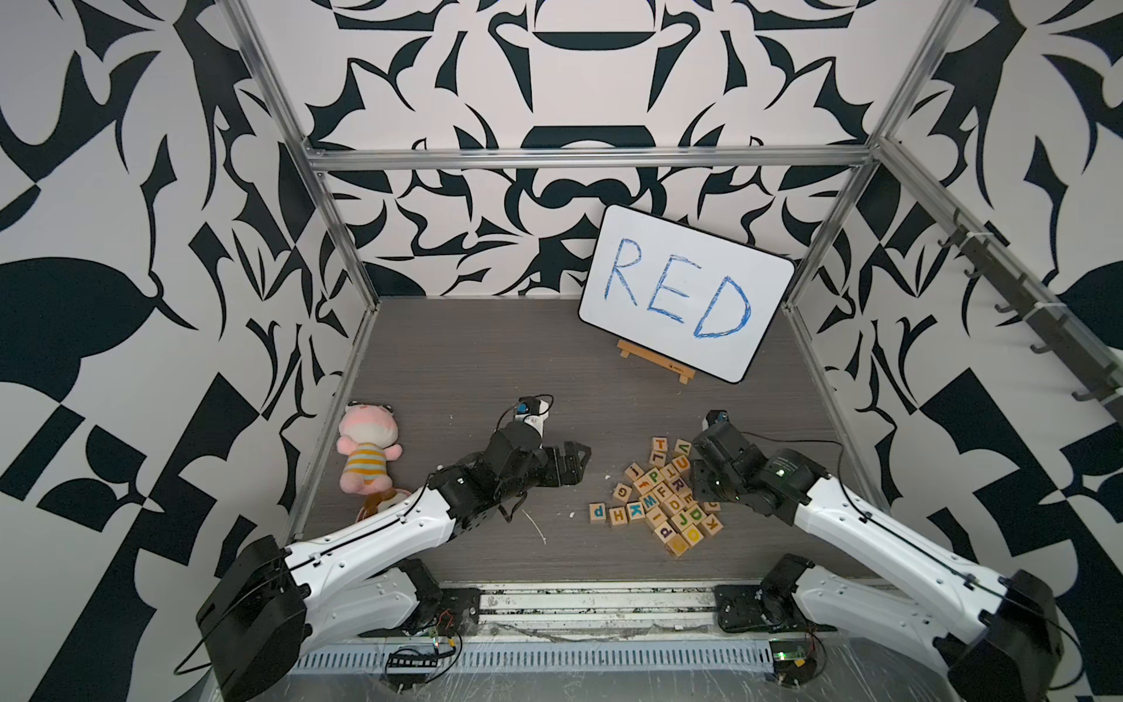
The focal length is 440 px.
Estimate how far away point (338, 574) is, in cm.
44.7
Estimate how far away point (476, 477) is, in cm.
62.7
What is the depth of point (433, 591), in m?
0.663
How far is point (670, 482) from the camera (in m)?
0.876
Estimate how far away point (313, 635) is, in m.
0.472
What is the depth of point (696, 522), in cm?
82.8
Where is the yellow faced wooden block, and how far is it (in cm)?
(676, 546), 80.3 cm
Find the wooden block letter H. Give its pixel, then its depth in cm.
(617, 515), 83.4 cm
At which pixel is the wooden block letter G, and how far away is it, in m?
(621, 494), 0.859 m
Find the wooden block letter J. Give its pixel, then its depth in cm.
(682, 520), 83.1 cm
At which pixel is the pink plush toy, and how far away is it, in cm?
(369, 432), 89.3 cm
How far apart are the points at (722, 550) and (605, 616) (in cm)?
24.6
